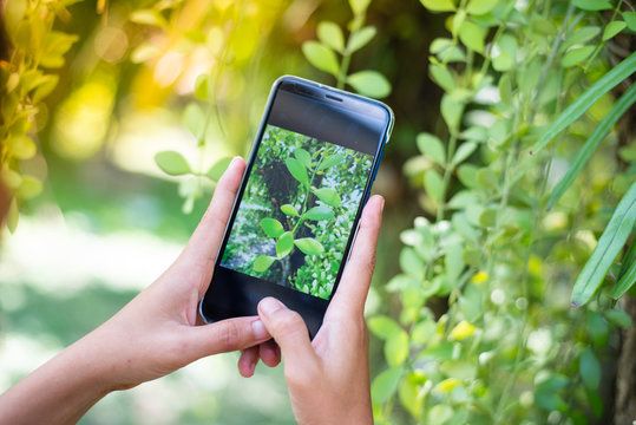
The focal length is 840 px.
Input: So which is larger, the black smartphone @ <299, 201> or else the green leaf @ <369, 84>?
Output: The black smartphone is bigger.
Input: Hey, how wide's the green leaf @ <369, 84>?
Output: Somewhere near 0.6 inches.
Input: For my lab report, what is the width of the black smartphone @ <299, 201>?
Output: roughly 2.8 inches
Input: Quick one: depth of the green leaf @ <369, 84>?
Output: Looks like 20.0 inches.
